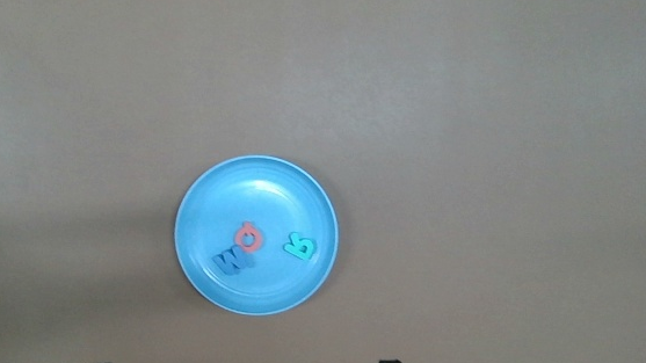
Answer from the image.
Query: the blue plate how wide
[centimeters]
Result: 19.7
